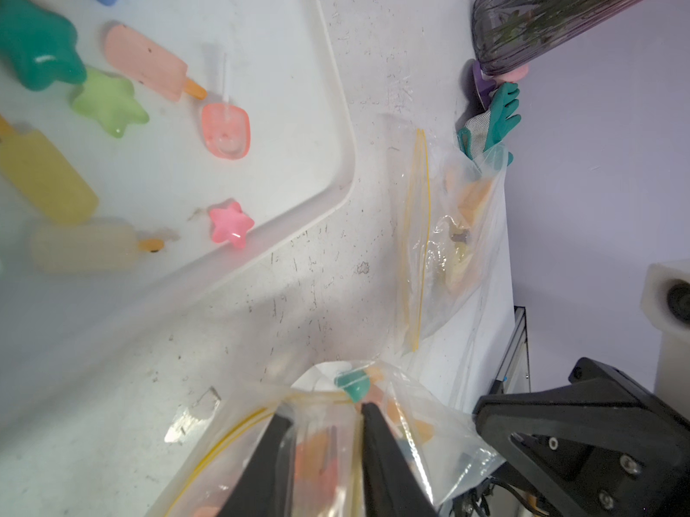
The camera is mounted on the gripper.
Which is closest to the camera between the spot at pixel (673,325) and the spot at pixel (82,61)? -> The spot at pixel (82,61).
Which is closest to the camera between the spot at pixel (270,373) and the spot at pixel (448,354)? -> The spot at pixel (270,373).
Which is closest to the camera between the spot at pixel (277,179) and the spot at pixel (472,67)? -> The spot at pixel (277,179).
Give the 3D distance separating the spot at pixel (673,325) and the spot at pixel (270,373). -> 202 mm.
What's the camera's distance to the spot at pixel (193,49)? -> 121 mm.
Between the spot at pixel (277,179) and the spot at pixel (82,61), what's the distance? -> 84 mm.
